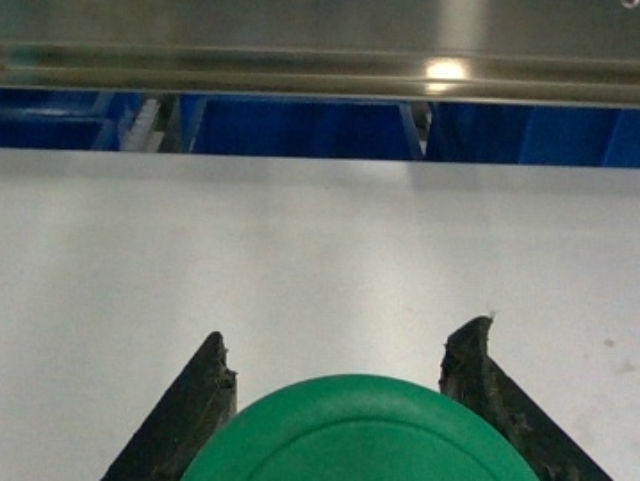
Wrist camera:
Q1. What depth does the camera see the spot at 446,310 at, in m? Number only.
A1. 0.445

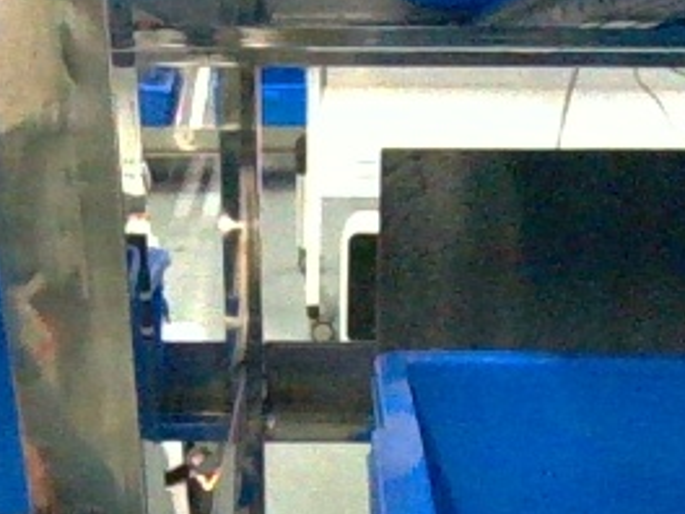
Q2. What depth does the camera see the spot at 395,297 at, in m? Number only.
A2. 0.575

